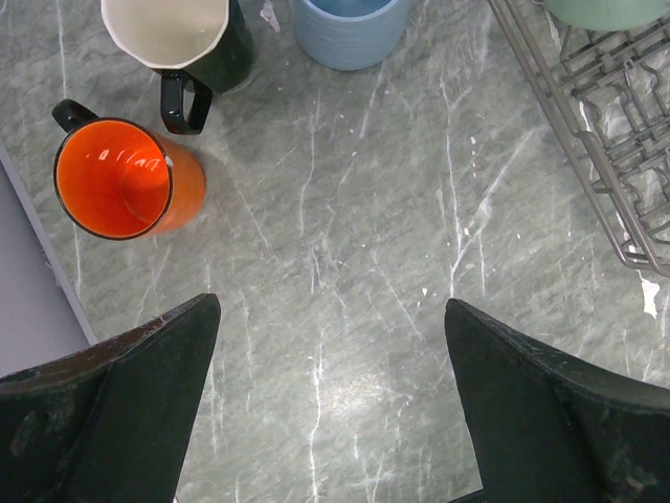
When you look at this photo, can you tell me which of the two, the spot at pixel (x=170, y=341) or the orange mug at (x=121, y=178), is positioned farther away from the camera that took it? It would be the orange mug at (x=121, y=178).
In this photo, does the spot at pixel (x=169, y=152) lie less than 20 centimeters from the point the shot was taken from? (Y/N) N.
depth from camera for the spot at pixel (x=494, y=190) The depth is 37.5 centimeters.
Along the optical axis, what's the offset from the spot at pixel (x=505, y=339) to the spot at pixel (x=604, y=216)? The spot at pixel (x=604, y=216) is 25.8 centimeters farther back.
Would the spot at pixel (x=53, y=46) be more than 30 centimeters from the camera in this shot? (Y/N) Y.
